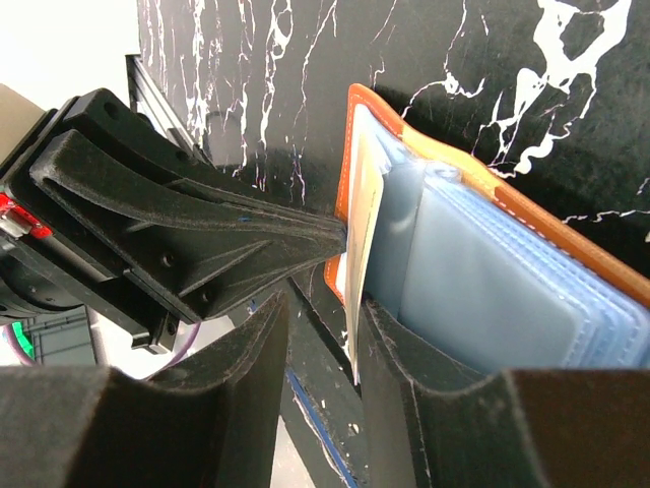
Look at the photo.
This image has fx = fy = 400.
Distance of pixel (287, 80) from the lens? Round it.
It's roughly 22 cm from the lens.

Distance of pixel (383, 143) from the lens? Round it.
It's roughly 14 cm from the lens.

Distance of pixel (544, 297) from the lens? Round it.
It's roughly 9 cm from the lens.

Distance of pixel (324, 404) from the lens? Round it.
It's roughly 26 cm from the lens.

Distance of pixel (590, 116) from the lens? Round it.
It's roughly 10 cm from the lens.

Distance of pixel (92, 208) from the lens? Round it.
It's roughly 14 cm from the lens.

